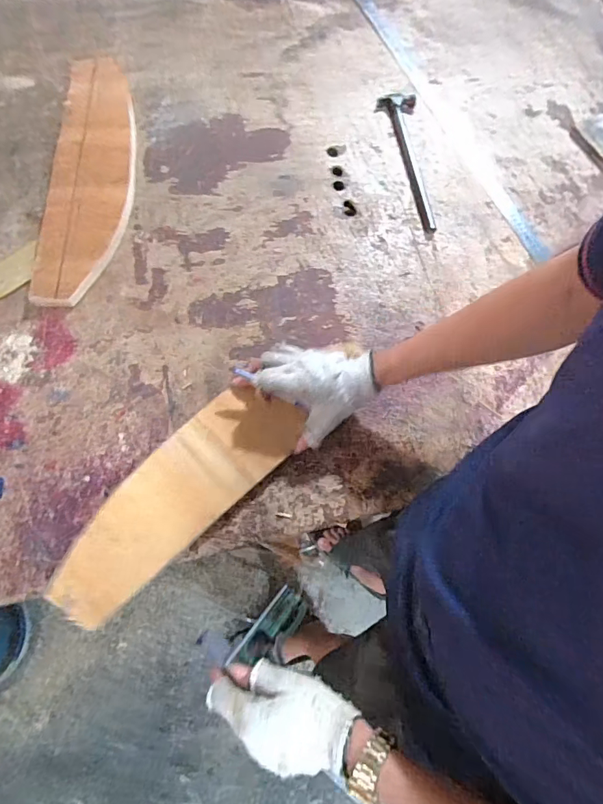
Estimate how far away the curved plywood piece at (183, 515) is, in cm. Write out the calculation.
Endpoints: (55, 606), (282, 401)
Physical span: about 37.7 cm
Span in pixels = sqrt((282 - 55)^2 + (606 - 401)^2) = 306 px
Focal length: about 440 px
Distance = focal length * physical span / span in pixels = 440 * 37.7 / 306 = 54.2 cm
